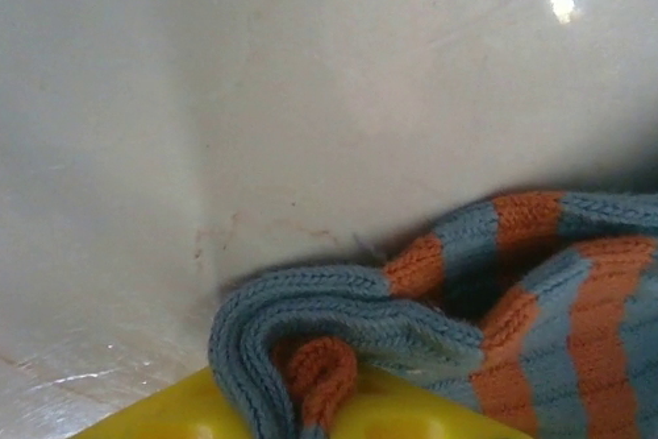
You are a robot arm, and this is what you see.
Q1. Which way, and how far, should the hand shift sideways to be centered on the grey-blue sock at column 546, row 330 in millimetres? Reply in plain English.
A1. Roughly 43mm right for the grey-blue sock at column 546, row 330.

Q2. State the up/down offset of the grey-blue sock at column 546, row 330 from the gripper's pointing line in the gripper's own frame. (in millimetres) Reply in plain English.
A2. 14mm up.

